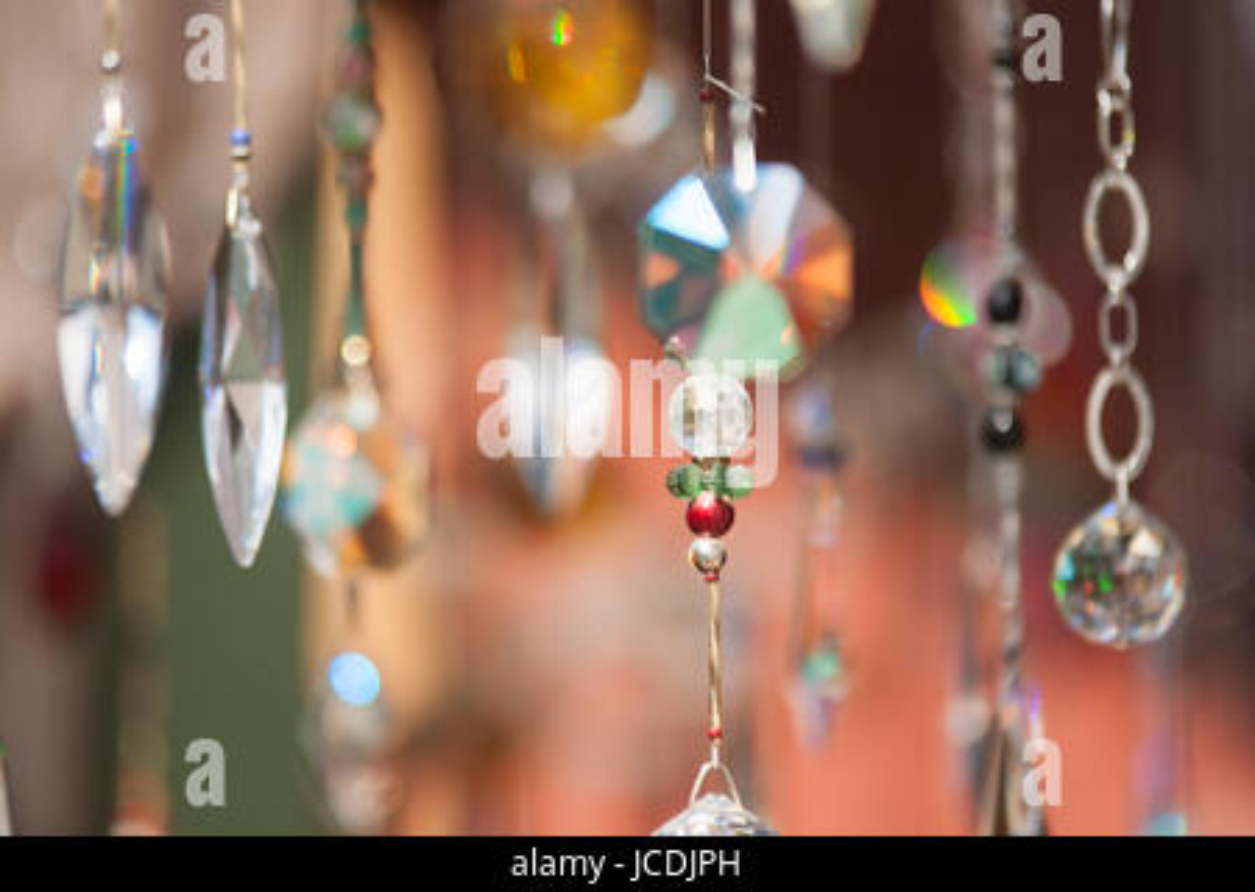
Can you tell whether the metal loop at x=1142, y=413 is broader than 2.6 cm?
No.
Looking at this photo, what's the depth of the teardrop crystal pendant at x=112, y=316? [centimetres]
That's 42.3 cm.
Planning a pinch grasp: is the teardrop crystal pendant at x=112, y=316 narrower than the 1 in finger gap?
Yes.
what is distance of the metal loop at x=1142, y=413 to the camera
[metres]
I'd estimate 0.458 m.
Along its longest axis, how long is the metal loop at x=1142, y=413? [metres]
close to 0.019 m
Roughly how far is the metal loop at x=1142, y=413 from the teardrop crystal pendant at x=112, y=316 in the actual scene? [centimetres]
It's about 16.6 cm.
